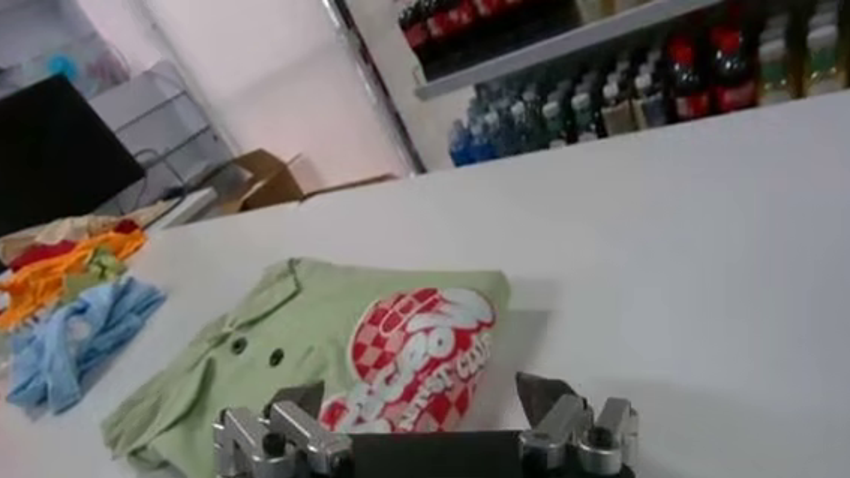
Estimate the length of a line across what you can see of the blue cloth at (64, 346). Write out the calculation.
True span ≈ 19.9 cm
Endpoints: (16, 404), (123, 278)
Span in pixels = √((123 − 16)² + (404 − 278)²) = 165 px
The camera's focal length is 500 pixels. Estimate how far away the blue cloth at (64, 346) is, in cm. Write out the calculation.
Depth = focal length × true span ÷ span in pixels = 500 × 19.9 ÷ 165 = 60.3 cm
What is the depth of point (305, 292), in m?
0.465
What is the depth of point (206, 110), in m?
2.859
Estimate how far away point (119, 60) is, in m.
2.945
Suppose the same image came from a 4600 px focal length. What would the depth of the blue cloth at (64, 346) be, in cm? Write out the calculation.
Depth = focal length × true span ÷ span in pixels = 4600 × 19.9 ÷ 165 = 554.8 cm
